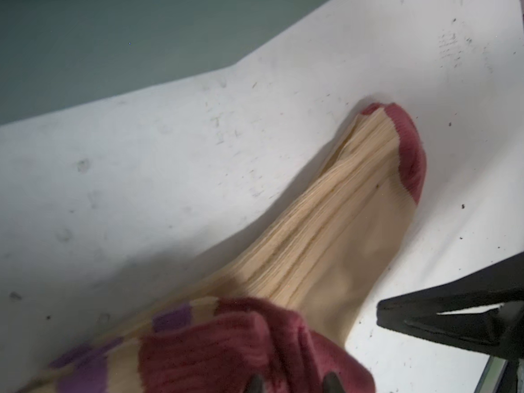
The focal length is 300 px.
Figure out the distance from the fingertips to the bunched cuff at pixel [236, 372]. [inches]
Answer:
0.7 in.
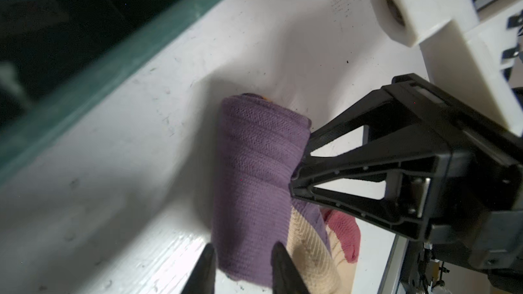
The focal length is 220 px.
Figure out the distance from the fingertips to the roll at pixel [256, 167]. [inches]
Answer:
1.5 in.
